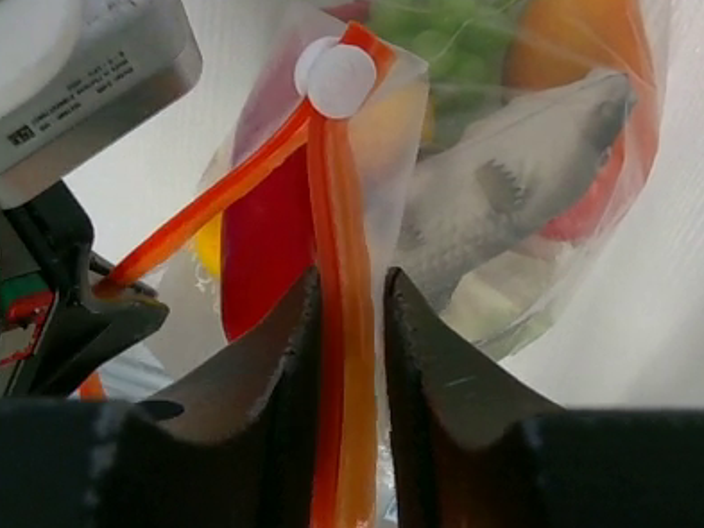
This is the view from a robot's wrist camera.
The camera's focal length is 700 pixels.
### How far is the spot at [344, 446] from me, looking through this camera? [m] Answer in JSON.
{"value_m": 0.142}

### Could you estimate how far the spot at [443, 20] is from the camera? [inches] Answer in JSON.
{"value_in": 11.7}

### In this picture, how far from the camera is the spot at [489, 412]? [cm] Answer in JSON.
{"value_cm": 8.2}

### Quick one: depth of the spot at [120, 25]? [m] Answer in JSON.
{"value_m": 0.115}

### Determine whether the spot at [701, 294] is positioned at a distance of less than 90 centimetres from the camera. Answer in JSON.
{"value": true}

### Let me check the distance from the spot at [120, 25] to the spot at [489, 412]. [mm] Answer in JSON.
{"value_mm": 86}

